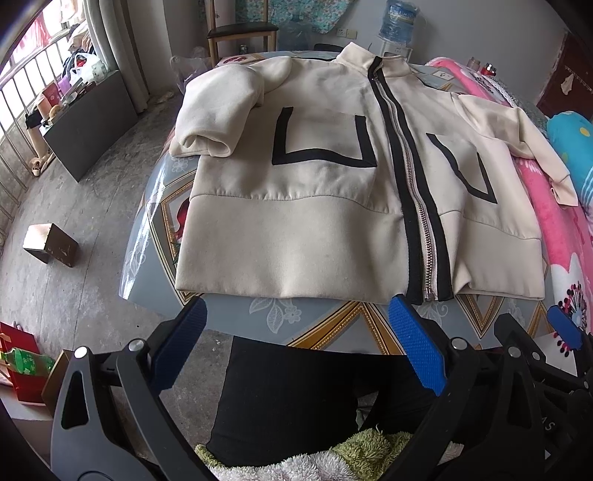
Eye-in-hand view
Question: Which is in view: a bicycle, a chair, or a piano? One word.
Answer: Chair

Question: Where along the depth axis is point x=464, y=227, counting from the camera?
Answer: 204 mm.

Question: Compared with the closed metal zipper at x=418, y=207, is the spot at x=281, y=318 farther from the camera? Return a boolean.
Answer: False

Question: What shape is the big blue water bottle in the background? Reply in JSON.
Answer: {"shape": "cylindrical"}

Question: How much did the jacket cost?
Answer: Can't tell from the photo.

